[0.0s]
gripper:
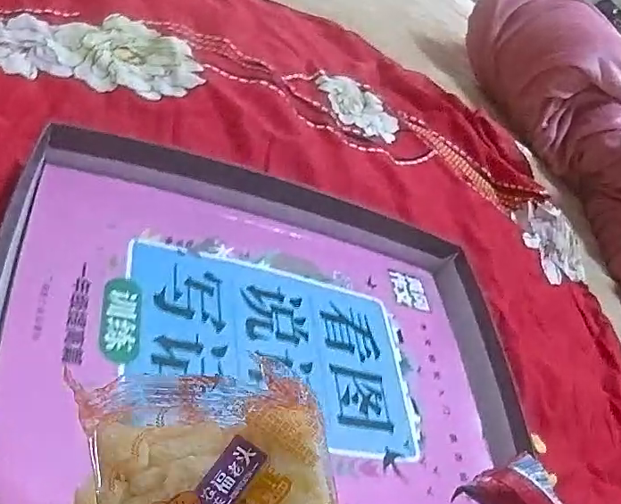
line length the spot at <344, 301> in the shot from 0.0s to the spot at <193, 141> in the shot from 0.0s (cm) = 15.3
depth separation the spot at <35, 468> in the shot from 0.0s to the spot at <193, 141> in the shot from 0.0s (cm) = 19.6
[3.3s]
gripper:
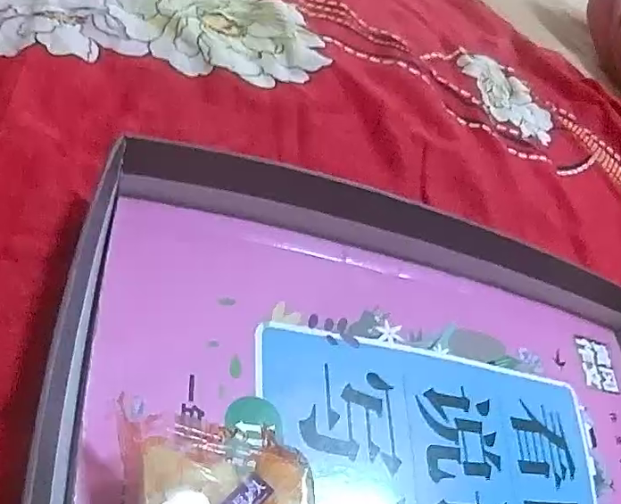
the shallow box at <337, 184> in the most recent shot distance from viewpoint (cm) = 22.3
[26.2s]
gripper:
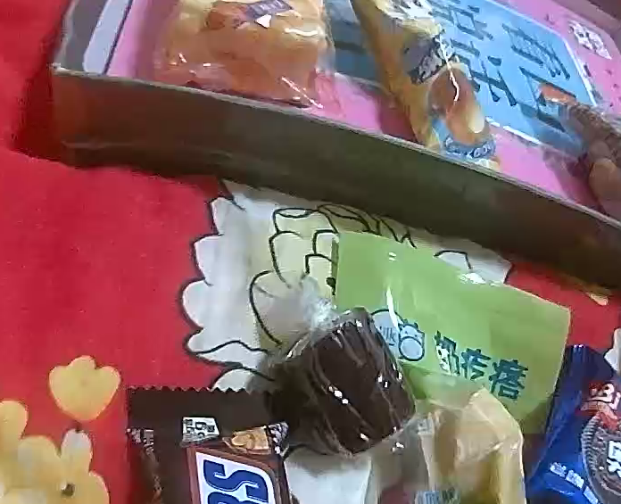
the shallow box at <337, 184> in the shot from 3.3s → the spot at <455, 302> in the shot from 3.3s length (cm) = 7.8
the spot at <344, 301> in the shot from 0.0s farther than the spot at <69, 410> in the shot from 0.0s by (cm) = 13.7
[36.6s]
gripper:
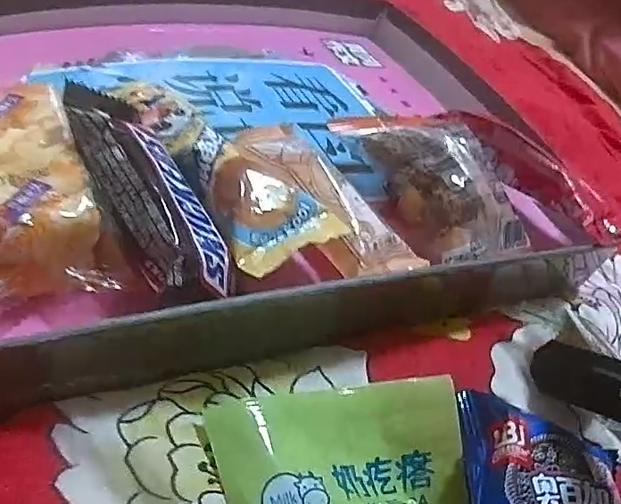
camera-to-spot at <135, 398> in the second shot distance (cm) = 15.9
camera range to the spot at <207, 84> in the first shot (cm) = 42.6
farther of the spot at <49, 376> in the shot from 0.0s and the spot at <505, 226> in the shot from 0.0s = spot at <505, 226> in the shot from 0.0s
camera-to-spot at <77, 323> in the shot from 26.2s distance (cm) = 12.1
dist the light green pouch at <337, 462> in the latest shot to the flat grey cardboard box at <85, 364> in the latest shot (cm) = 7.3
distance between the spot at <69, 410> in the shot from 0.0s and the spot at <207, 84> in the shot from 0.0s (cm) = 29.8
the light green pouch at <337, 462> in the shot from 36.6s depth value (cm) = 14.4
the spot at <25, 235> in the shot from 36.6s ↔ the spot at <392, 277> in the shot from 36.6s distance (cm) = 10.1
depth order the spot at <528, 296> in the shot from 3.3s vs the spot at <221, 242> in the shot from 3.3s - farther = spot at <528, 296> in the shot from 3.3s
